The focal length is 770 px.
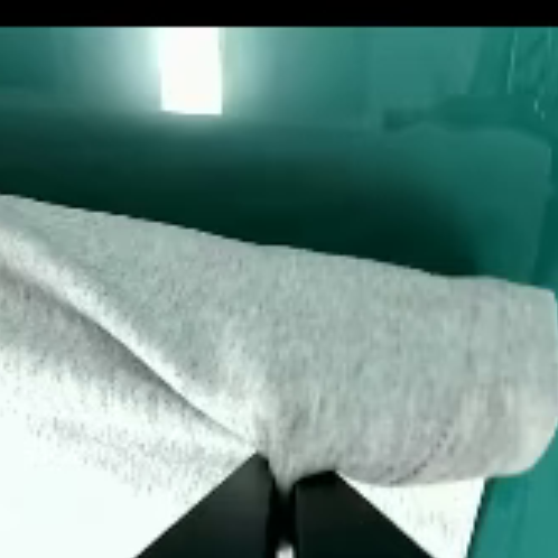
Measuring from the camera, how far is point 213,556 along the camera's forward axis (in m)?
0.109

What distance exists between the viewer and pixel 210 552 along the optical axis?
110mm

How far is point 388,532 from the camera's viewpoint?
4.65 inches

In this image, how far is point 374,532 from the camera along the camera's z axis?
118 millimetres

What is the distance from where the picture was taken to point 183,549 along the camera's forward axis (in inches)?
4.38
